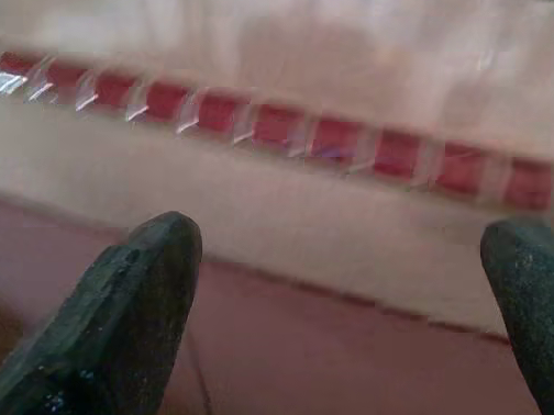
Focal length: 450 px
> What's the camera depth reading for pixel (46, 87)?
Depth: 16.9 centimeters.
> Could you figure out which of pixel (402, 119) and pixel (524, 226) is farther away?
The farther one is pixel (402, 119).
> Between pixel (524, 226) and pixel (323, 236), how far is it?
Best guess: 8.5 centimeters.
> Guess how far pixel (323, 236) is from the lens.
Somewhere near 16.6 centimeters.
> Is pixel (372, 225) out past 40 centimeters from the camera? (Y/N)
N
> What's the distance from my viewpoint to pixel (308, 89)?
Looks like 16.5 centimeters.
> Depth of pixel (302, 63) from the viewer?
Estimated at 18.0 centimeters.
